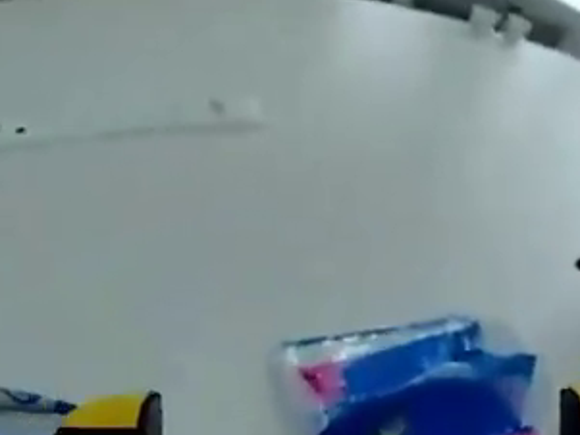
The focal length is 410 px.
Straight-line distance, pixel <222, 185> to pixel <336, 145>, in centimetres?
12.1 centimetres
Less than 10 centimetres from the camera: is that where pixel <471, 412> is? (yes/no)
no
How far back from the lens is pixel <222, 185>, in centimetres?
30.7 centimetres
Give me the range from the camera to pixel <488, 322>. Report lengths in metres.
0.248 metres
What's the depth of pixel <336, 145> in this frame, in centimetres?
37.2 centimetres
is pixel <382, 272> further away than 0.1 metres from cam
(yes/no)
yes
